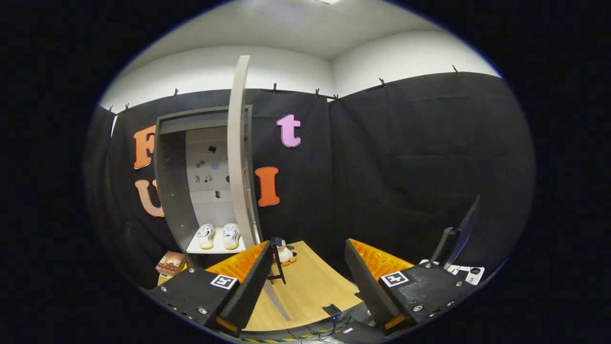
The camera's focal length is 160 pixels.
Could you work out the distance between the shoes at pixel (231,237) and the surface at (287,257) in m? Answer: 0.409 m
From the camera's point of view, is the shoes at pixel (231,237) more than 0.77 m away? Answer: no
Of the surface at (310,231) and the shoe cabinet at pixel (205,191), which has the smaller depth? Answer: the shoe cabinet at pixel (205,191)
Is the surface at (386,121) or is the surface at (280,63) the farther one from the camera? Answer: the surface at (280,63)
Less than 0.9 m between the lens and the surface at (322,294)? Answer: yes
